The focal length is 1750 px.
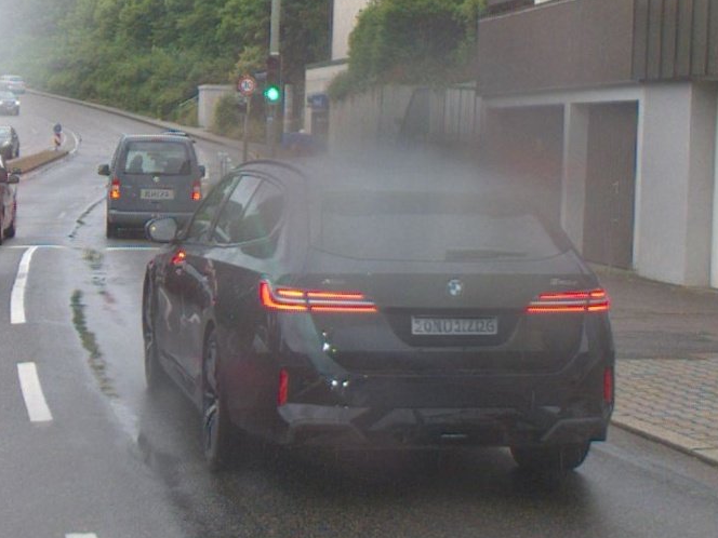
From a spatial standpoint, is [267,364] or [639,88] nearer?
[267,364]

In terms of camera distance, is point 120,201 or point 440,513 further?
point 120,201

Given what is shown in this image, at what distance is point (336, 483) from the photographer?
7443 mm

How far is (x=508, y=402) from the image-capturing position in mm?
7803

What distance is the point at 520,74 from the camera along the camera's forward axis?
27.8m

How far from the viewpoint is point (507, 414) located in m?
7.58

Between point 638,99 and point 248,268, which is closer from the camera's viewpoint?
point 248,268

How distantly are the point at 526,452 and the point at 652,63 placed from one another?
15.2 metres

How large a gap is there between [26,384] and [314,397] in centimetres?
444

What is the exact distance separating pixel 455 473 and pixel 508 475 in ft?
0.74

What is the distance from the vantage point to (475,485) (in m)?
7.57

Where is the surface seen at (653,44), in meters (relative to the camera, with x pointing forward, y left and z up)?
(22.04, -3.64, 2.67)

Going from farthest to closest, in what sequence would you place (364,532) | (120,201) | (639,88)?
1. (120,201)
2. (639,88)
3. (364,532)

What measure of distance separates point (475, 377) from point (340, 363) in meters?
0.59

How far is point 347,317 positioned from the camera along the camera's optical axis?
742 cm

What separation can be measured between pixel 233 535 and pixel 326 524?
1.27 feet

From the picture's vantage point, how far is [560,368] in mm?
7764

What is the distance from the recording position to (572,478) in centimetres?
800

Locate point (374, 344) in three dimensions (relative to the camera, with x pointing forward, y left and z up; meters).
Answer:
(7.39, -0.06, -0.30)

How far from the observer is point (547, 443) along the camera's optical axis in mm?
7611

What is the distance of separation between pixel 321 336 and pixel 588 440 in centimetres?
126

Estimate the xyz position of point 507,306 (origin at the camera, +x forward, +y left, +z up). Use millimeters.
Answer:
(7561, -629, -149)

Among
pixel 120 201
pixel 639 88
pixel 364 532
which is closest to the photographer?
pixel 364 532
